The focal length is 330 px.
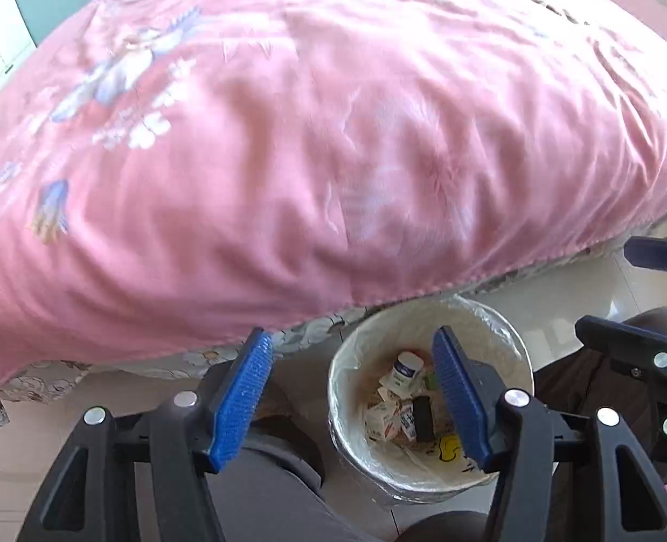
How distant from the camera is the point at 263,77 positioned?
20.6 cm

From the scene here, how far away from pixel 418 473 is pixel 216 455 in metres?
0.38

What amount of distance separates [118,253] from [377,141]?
18.3 centimetres

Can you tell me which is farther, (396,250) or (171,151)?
(396,250)

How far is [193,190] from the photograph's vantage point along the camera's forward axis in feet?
0.61

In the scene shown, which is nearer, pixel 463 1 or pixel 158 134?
pixel 158 134

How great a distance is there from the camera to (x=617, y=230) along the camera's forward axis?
0.914 ft

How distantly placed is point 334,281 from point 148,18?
53.5 centimetres

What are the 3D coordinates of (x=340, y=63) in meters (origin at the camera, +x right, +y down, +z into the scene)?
(0.003, -0.148, 0.204)

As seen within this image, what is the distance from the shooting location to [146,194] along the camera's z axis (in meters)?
0.18

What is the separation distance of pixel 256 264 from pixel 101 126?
0.20 m

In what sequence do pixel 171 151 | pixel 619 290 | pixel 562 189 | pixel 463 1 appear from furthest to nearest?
pixel 619 290, pixel 463 1, pixel 562 189, pixel 171 151

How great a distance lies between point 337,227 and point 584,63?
314 mm

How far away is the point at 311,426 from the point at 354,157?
569 mm

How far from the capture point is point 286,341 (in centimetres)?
33.6

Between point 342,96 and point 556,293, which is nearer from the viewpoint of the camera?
point 342,96

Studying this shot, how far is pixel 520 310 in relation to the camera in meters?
0.69

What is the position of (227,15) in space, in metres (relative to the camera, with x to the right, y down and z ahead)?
(-0.137, -0.307, 0.298)

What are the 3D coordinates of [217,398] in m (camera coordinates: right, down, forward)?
(-0.031, 0.035, 0.081)

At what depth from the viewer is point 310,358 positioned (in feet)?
2.22

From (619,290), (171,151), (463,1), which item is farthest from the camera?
(619,290)

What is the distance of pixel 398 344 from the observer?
546 millimetres

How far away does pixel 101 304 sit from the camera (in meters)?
0.20
